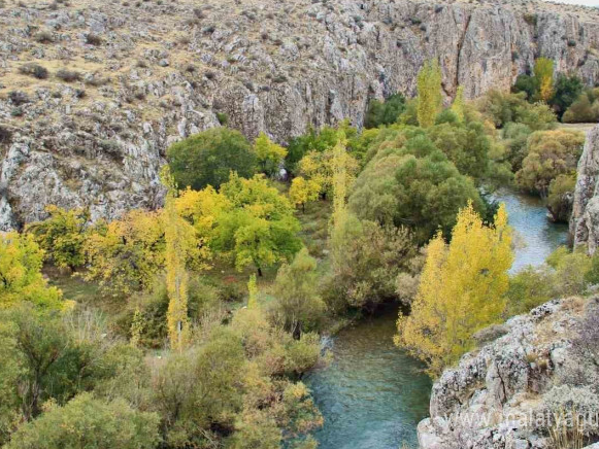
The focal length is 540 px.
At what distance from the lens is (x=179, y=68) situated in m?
67.0

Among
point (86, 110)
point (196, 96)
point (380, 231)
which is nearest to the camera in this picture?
point (380, 231)

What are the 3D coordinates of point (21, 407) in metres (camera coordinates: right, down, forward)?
(-10.70, 7.04, 20.26)

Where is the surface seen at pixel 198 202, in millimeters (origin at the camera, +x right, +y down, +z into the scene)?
(-8799, -1931, 46729)

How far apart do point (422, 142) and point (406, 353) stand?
26.2 meters

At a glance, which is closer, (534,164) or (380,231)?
(380,231)

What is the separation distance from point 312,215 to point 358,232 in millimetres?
21355

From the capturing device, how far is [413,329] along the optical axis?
29310 millimetres

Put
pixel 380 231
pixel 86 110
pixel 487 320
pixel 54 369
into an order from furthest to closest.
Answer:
1. pixel 86 110
2. pixel 380 231
3. pixel 487 320
4. pixel 54 369

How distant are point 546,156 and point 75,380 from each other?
198 feet

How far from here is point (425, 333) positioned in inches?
1199

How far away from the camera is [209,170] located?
54599mm

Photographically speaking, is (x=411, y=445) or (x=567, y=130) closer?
(x=411, y=445)

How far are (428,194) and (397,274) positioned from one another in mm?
8571

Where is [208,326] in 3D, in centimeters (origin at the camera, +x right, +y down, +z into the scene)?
(-519, 585, 3072)

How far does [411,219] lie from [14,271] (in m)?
29.6

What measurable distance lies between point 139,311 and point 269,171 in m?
33.8

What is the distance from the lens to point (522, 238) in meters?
52.9

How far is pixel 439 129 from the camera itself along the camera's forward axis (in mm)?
60920

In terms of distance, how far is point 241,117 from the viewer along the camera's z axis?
68.5 metres

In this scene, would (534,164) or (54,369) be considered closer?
(54,369)

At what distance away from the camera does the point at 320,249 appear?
50433 millimetres

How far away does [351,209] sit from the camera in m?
45.6
